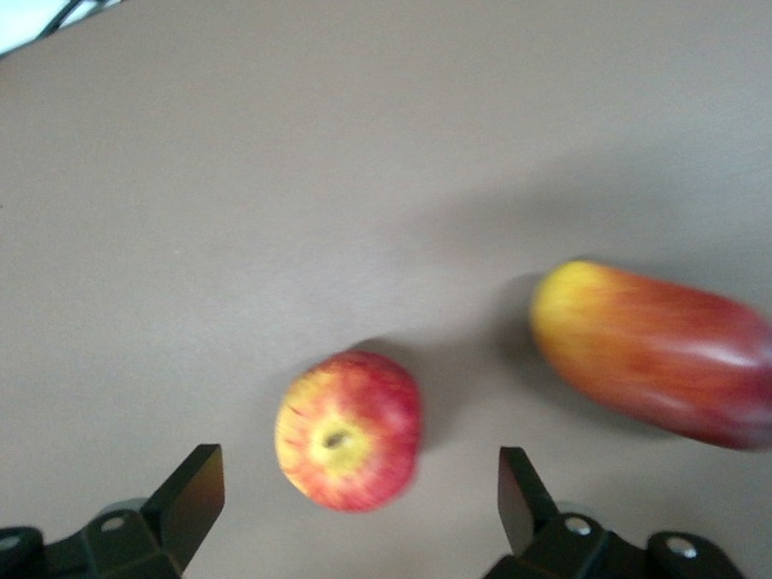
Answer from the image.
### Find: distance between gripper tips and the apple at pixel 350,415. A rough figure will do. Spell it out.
Four centimetres.

